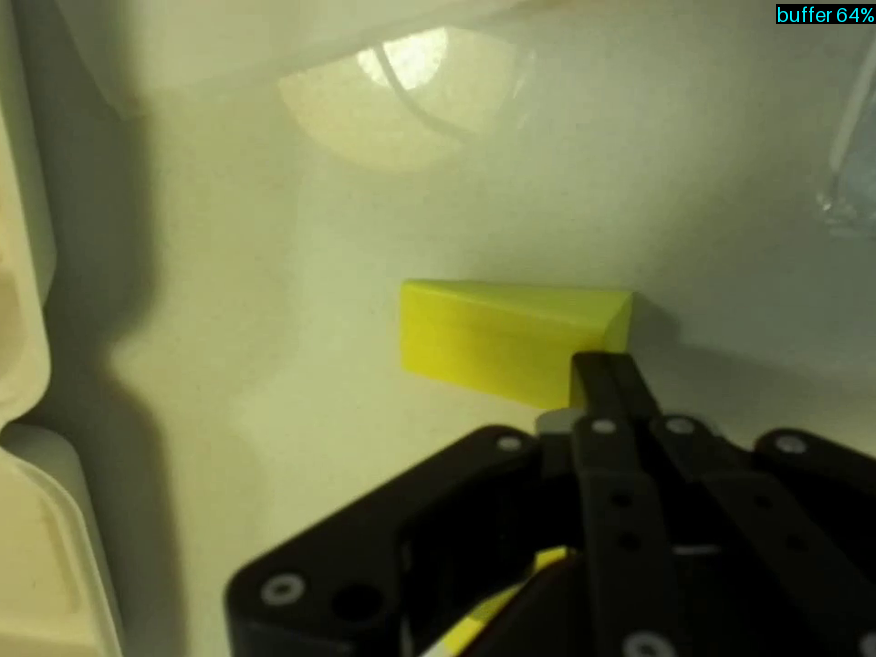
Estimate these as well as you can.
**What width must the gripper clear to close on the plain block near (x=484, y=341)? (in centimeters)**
3.2

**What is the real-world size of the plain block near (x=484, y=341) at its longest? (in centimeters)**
6.0

